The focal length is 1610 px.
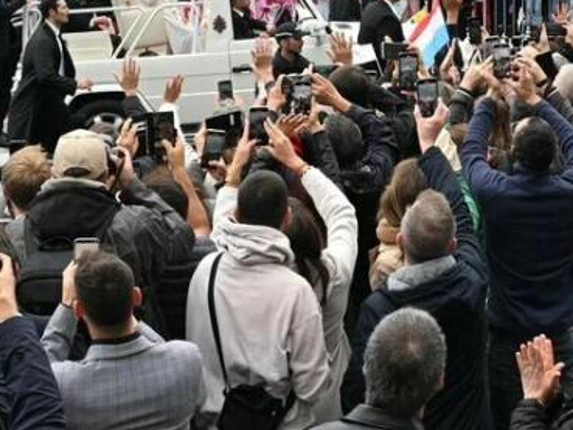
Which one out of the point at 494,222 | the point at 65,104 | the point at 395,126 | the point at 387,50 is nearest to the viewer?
the point at 494,222

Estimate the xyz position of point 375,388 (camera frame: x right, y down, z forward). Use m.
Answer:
(0.24, 0.47, 4.45)

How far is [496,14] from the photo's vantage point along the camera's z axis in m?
21.4

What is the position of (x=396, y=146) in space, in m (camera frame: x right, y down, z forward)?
(0.59, -0.37, 8.70)

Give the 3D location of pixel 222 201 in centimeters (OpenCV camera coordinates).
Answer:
(-27, -6, 671)

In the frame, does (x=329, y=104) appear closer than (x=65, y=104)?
Yes

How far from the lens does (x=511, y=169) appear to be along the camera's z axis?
296 inches

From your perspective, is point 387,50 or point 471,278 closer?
point 471,278

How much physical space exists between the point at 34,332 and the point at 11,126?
9.05 m

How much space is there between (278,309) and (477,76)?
266cm

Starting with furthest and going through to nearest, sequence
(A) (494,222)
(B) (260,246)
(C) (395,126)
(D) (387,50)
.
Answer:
(D) (387,50), (C) (395,126), (A) (494,222), (B) (260,246)

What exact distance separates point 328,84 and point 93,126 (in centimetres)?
200

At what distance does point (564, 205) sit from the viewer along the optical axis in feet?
22.4

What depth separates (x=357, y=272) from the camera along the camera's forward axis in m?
7.84

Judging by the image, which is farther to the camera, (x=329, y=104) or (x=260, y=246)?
(x=329, y=104)

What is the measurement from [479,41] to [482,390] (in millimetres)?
5663

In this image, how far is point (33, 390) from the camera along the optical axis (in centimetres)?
420

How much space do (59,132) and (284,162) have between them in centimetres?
707

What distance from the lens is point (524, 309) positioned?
23.0ft

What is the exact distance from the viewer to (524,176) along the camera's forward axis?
22.4 feet

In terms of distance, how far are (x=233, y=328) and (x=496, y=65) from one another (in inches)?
116

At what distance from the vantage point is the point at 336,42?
875cm

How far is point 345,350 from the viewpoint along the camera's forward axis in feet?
21.4
